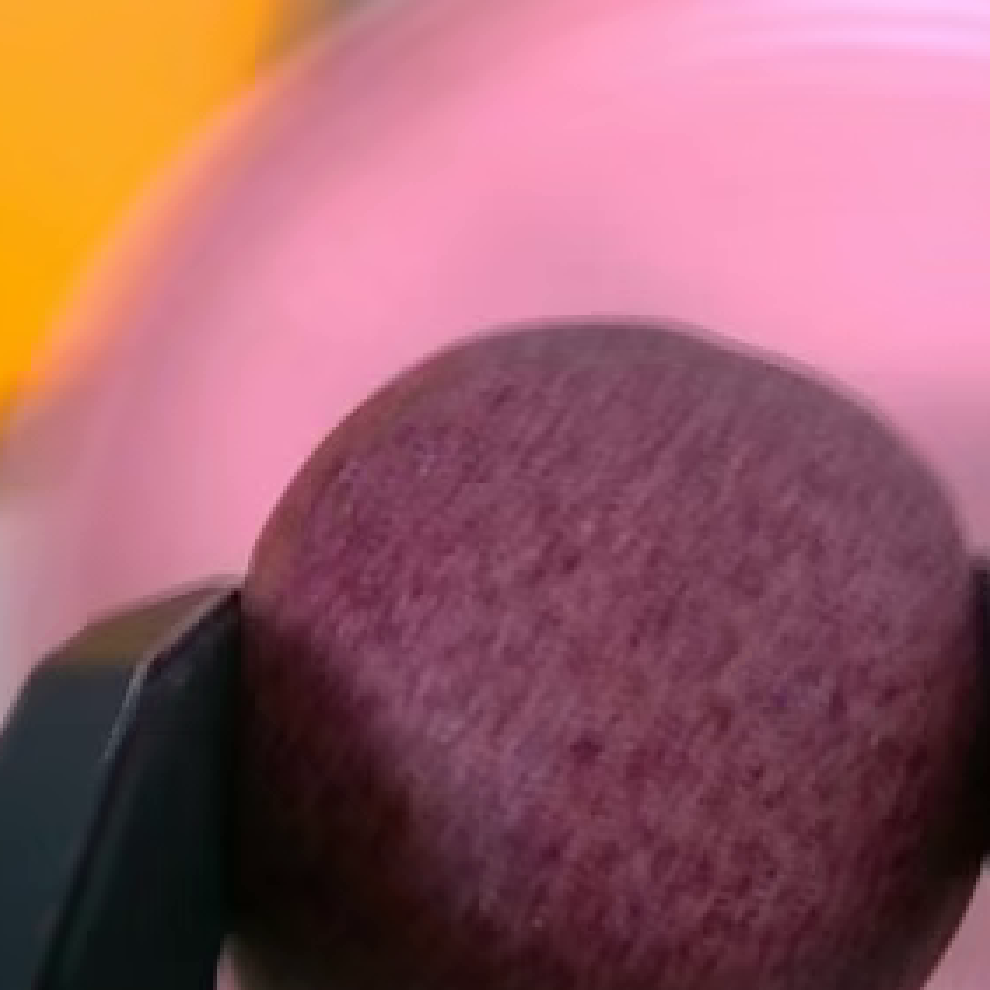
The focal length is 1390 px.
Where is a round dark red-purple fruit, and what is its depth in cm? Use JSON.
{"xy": [606, 746], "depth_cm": 8.2}
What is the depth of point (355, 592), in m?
0.090
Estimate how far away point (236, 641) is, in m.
0.094
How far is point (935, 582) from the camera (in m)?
0.092
